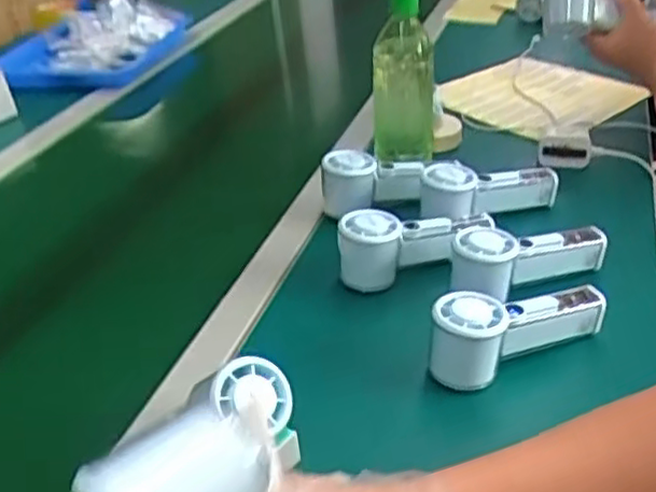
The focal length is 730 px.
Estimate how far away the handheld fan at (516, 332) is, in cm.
58.5
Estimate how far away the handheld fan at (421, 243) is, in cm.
69.1
